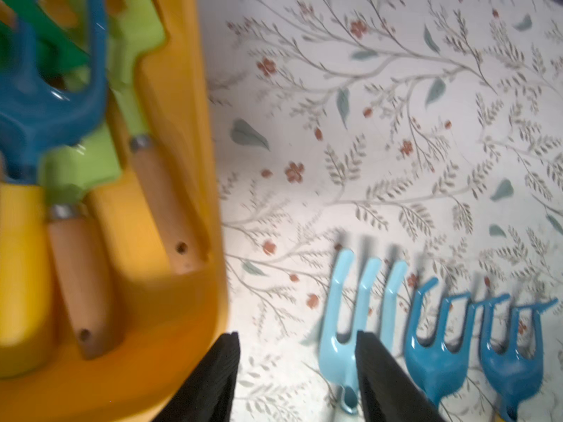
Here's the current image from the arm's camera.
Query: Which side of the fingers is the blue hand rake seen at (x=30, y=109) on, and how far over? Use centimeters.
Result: left by 15.1cm
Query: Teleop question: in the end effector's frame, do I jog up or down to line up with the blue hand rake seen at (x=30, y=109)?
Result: up
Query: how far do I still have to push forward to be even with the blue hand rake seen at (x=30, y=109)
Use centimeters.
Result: 8.3cm
